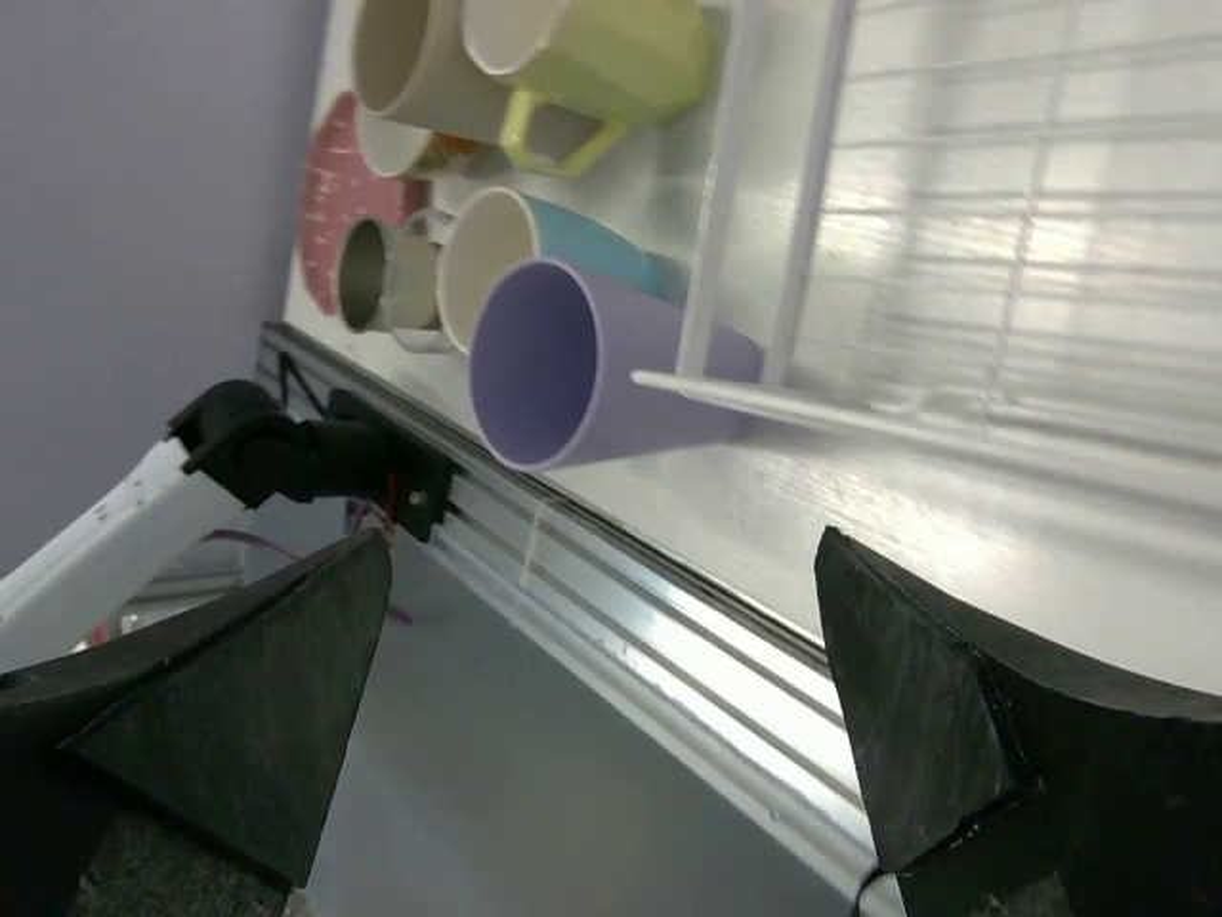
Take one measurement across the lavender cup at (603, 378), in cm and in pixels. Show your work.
Real size: about 7.4 cm
Opposite edges: (588, 274), (616, 457)
Size in pixels = sqrt((616 - 588)^2 + (457 - 274)^2) = 185 px
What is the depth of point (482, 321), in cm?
33.0
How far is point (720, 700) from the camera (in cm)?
39.3
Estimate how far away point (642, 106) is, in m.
0.384
